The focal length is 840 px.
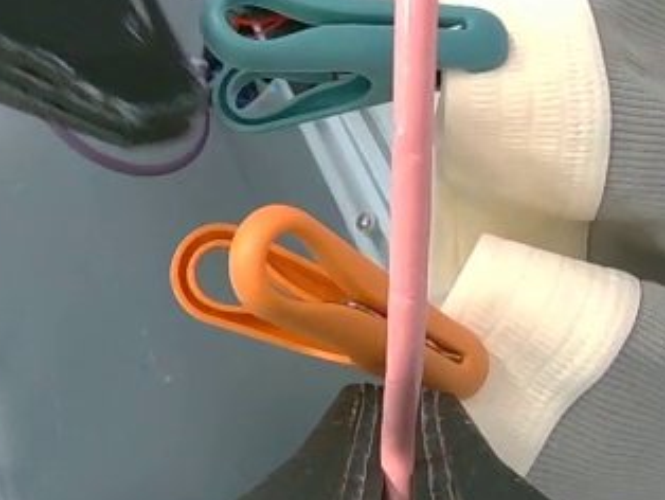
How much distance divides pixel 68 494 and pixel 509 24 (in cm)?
55.9

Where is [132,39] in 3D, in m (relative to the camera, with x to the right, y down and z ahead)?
(-0.030, -0.031, 0.129)

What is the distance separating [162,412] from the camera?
22.29 inches

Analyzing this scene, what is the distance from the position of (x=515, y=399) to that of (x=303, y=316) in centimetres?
5.6

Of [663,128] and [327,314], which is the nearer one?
[327,314]

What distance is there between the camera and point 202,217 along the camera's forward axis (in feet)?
1.89

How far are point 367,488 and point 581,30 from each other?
116 mm

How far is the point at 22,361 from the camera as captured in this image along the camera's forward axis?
28.00 inches

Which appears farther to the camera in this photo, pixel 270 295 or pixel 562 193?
pixel 562 193

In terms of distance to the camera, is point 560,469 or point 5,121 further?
point 5,121

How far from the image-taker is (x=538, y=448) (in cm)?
16.2

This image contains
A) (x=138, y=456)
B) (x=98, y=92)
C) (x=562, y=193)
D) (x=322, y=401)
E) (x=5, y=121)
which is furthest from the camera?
(x=5, y=121)

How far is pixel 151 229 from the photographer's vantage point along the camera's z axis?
0.61 meters

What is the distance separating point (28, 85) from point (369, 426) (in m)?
0.07

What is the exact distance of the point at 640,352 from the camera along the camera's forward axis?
0.539 feet

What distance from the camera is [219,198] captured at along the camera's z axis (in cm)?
56.6

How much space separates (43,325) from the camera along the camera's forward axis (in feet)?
2.29

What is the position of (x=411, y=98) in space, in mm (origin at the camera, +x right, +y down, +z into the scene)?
(10, -18, 100)

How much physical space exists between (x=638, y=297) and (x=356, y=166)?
0.32m

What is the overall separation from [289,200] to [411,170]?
41.4 cm

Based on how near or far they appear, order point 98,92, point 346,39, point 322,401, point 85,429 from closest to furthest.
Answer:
1. point 98,92
2. point 346,39
3. point 322,401
4. point 85,429

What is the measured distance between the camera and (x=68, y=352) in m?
0.66

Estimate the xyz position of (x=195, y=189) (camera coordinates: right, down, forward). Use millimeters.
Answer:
(-93, -41, 585)
